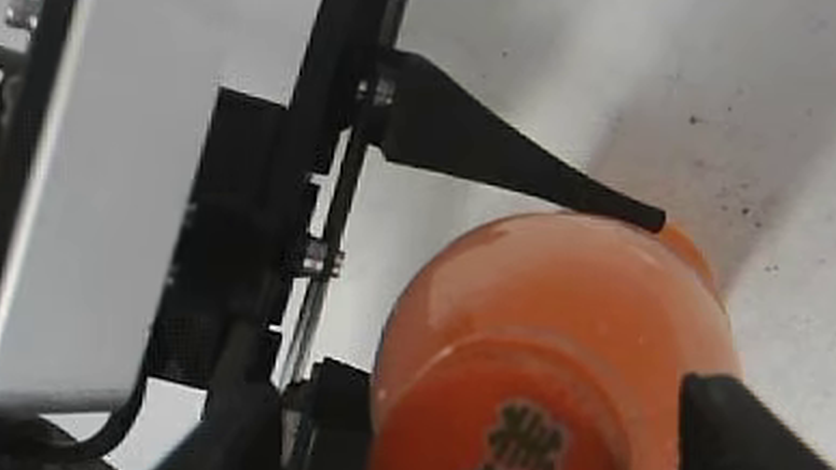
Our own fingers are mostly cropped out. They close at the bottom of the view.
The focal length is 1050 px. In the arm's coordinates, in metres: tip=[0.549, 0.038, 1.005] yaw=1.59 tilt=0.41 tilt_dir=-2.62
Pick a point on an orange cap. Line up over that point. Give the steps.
Orange cap: pixel (498, 453)
Where the gripper would land: (481, 465)
Gap right in the picture ≈ 0.003 m
Gap up in the picture ≈ 0.003 m
Picture right, in the arm's axes = (cos(yaw), sin(yaw)) = (cos(1.59), sin(1.59)) = (-0.019, 1.000)
Picture up, in the arm's axes = (-sin(yaw), cos(yaw)) = (-1.000, -0.019)
Move = gap right × picture right + gap up × picture up = 0.003 × (-0.019, 1.000) + 0.003 × (-1.000, -0.019) = (-0.003, 0.003) m
Goal = tip + move = (0.549, 0.038) + (-0.003, 0.003) = (0.546, 0.041) m
Length of the move = √((-0.003)² + 0.003²) = 0.004 m
Lined up before moving (within 0.02 m)? 0.004 < 0.02, so yes
